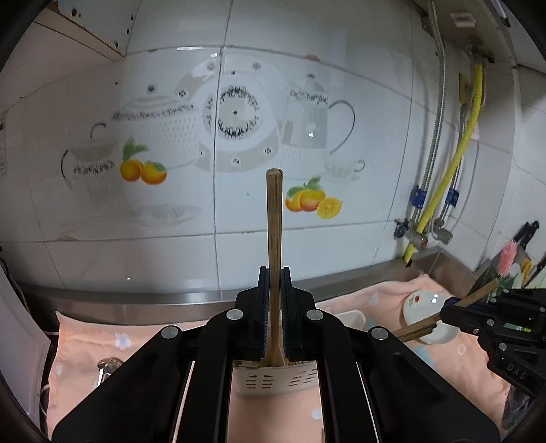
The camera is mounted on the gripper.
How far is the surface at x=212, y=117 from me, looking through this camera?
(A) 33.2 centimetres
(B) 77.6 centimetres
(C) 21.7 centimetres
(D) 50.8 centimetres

C

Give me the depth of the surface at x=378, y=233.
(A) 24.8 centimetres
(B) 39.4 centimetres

B

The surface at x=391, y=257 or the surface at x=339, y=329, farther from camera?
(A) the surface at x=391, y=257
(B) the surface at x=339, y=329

A

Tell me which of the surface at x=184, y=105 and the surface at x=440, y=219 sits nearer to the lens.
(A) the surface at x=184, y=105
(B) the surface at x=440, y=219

A

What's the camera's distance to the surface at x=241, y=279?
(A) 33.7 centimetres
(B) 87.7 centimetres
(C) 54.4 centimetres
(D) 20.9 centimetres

A

